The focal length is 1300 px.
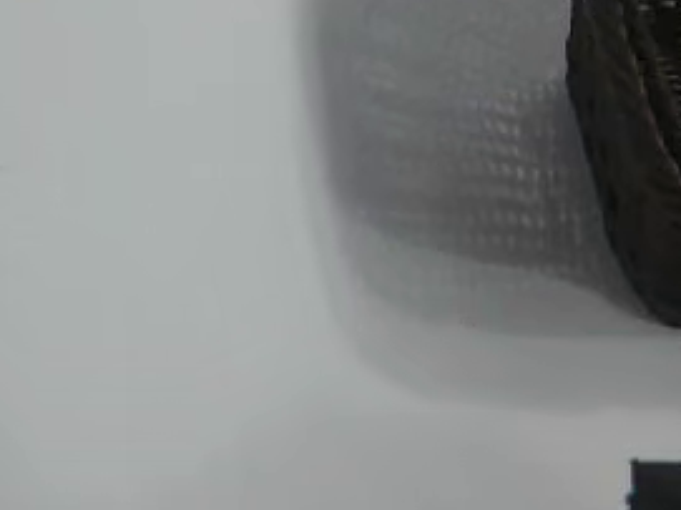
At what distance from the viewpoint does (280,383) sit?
35.7cm

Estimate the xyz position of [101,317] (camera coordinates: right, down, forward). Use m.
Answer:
(-0.067, 0.018, 0.362)

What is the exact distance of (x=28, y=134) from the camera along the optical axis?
40.5 cm

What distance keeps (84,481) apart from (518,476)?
11.4 cm

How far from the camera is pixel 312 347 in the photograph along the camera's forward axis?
367 millimetres

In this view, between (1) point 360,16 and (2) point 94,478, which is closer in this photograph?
(2) point 94,478

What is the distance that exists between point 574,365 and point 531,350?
0.012 m

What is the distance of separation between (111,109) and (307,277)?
91 mm

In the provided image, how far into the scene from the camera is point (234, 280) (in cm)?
37.9

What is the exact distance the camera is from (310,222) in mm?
399

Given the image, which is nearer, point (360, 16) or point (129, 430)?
point (129, 430)

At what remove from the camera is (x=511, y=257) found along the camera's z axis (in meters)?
0.402

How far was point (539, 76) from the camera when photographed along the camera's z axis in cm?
46.1

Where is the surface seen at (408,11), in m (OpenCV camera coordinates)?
(0.024, -0.087, 0.470)

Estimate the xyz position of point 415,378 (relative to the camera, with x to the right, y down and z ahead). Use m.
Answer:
(0.021, 0.034, 0.366)

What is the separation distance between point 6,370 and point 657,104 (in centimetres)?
19.0

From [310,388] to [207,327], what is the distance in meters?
0.034

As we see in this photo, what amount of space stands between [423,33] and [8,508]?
0.231m

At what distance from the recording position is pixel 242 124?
1.385 ft

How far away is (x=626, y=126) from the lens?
1.197 feet
